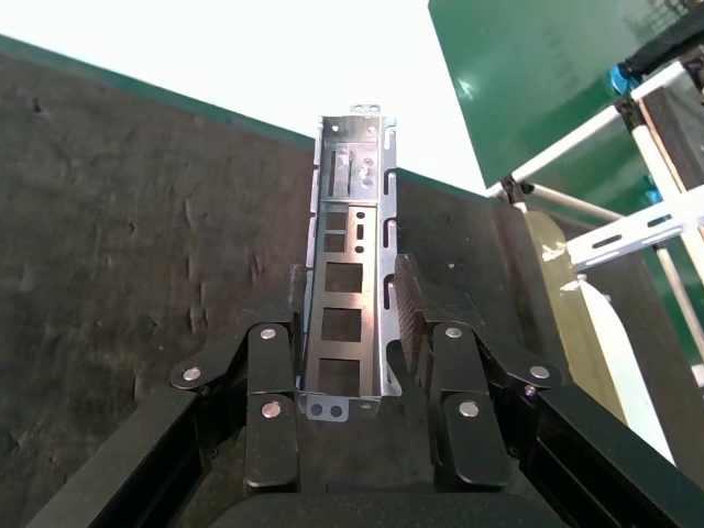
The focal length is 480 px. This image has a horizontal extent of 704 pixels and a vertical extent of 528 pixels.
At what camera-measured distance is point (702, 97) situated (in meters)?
0.84

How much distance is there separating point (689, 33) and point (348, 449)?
150.17 inches

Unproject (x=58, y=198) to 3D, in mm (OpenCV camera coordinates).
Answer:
(-99, -22, 155)

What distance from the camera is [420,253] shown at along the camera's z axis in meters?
0.26

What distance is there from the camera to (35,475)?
121 mm

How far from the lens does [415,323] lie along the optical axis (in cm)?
13.5

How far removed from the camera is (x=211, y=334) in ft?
0.56

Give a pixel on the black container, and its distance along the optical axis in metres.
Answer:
(22, 221), 0.145 metres

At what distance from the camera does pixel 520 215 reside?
0.32 metres

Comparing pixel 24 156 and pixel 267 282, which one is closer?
pixel 24 156

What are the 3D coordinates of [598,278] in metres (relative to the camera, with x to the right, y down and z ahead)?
(0.618, 0.038, 1.234)

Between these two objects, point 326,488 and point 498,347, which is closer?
point 498,347

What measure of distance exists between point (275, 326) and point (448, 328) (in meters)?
0.04

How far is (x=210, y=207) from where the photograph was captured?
0.19 meters

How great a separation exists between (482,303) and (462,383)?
0.18 metres

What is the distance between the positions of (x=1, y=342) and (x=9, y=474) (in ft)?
0.12

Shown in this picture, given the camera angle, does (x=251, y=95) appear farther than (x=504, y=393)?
Yes

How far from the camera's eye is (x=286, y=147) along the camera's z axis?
0.765 ft
